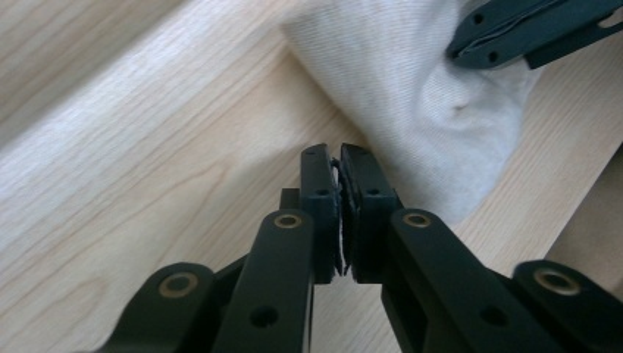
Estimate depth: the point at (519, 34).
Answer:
9.0 centimetres
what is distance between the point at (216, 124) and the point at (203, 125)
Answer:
0.4 centimetres
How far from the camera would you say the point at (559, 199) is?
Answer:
14.3 centimetres
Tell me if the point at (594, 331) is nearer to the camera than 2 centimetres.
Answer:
Nope
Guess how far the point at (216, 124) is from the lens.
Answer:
10.1 centimetres
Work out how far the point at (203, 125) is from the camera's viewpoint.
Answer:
9.9 centimetres
